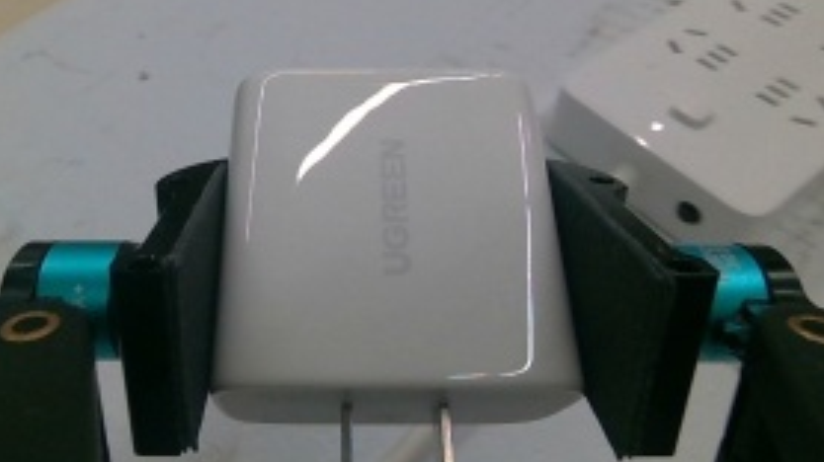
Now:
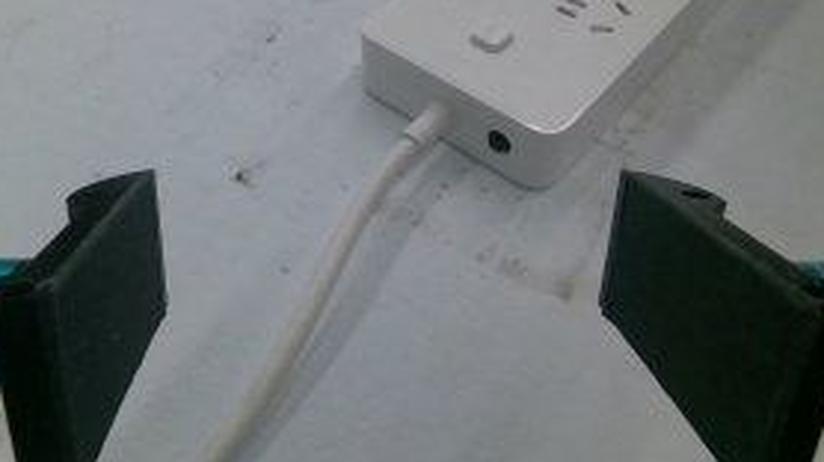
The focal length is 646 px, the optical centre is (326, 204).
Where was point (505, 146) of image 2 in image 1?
[694, 218]
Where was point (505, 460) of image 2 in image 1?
out of view
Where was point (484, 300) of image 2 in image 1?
hidden
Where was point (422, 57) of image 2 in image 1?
[623, 121]
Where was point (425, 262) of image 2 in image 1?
hidden
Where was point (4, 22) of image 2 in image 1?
[200, 20]
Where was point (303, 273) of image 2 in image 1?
hidden
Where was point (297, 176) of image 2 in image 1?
hidden
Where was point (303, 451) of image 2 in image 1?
out of view
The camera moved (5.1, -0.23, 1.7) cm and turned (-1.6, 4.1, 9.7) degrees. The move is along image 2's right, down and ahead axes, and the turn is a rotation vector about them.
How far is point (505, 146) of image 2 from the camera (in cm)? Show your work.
Same point in image 1: (694, 218)
Lens distortion: small
Without the rotation = (694, 218) rotated by (1.6, -4.1, -9.7) degrees = (631, 144)
Shift in x = 631 - 505 = 126 px
Pixels from centre = 631 - 326 = 305 px
Depth = (focal length * move right - pixels from centre * move ahead) / shift = (646 * 5.1 - 305 * 1.7) / 126 = (3294.6 - 518.5) / 126 = 2776.1 / 126 = 22.0 cm
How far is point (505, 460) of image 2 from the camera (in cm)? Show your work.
Same point in image 1: out of view, so can't triangulate
Estimated depth ≈ 17.4 cm
